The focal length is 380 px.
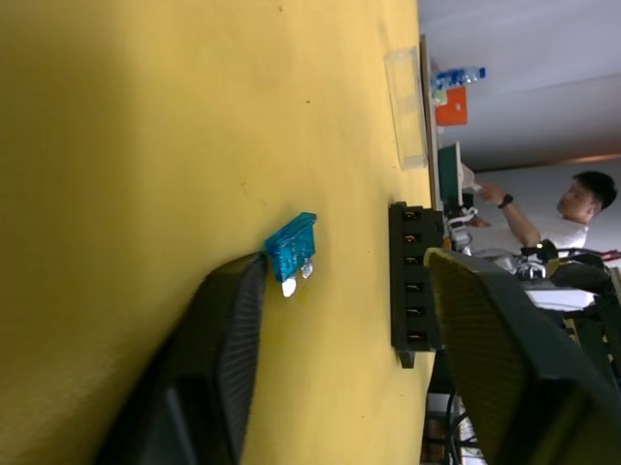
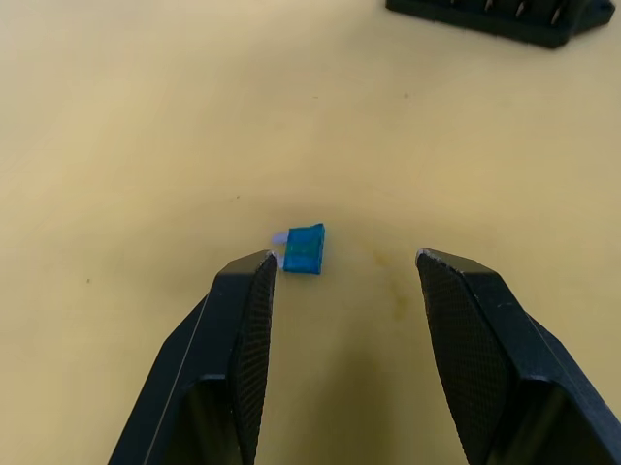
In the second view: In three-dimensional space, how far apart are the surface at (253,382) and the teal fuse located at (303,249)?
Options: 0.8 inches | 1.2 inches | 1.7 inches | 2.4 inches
2.4 inches
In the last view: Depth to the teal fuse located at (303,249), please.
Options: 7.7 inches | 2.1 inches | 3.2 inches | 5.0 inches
5.0 inches
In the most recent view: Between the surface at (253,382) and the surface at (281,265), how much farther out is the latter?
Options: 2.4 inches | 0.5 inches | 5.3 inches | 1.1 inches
2.4 inches
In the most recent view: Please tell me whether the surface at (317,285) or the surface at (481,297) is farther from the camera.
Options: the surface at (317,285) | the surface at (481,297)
the surface at (317,285)
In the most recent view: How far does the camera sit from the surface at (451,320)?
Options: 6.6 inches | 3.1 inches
3.1 inches
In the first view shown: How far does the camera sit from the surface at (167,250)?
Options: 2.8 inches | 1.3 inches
2.8 inches
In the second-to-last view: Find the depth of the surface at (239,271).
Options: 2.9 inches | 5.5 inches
2.9 inches
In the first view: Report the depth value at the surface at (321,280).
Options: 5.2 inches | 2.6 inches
5.2 inches
